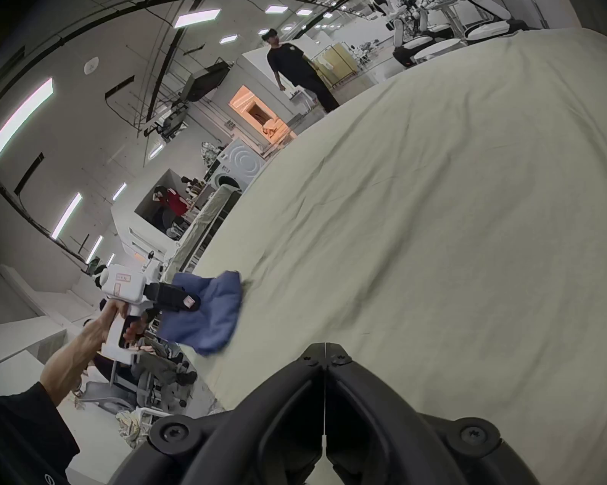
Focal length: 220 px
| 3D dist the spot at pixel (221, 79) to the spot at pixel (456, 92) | 821.6 cm |
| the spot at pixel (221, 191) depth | 213.6 cm |
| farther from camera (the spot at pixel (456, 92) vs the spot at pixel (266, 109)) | the spot at pixel (266, 109) |
